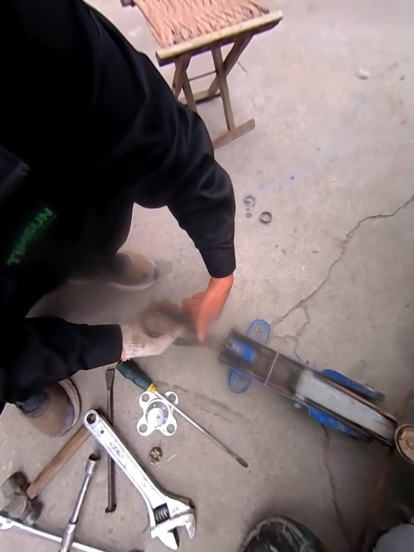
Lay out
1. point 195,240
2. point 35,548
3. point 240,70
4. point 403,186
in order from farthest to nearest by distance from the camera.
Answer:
point 240,70 > point 403,186 > point 35,548 > point 195,240

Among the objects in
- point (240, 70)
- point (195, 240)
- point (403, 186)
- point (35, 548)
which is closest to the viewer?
point (195, 240)

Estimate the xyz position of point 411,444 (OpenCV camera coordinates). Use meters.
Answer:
(0.339, 0.279, 0.325)

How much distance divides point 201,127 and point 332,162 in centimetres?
66.1

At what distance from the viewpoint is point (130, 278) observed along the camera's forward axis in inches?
21.77

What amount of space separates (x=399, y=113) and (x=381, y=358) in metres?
0.962

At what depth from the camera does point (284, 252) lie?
2.061 feet

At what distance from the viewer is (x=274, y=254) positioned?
0.626 metres

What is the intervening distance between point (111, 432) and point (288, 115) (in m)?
1.155

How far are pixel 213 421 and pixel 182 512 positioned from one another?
0.183 metres

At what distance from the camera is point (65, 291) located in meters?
0.556

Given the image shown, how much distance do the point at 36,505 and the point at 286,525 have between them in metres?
0.550

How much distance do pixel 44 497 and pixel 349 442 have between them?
0.753 m

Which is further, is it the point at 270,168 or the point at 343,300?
the point at 270,168

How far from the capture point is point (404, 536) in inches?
9.13

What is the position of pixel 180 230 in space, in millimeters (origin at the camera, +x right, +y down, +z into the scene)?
(-88, -148, 646)

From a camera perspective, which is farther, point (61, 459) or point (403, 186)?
point (403, 186)

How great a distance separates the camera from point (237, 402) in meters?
0.522

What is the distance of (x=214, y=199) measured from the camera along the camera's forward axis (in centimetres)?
30.1

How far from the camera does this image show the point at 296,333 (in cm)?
56.4

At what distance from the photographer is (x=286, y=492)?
0.470 m

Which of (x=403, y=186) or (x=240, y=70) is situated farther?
(x=240, y=70)

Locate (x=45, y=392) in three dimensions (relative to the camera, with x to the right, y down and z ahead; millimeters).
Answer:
(-382, 275, 466)
